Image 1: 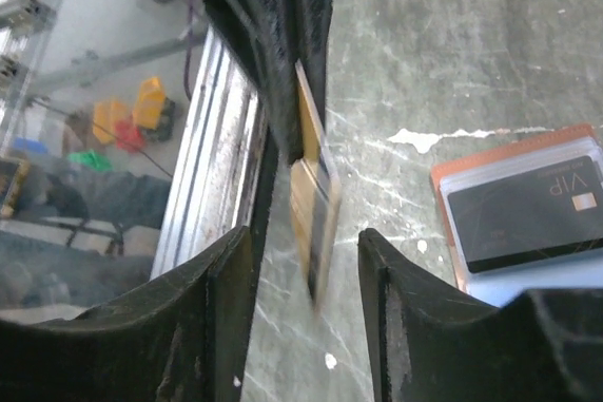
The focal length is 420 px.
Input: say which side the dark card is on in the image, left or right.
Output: right
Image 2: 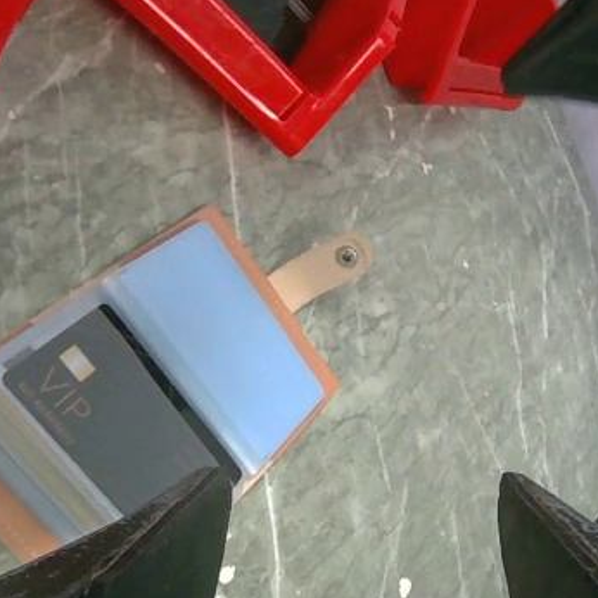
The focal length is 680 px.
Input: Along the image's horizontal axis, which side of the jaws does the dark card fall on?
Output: left
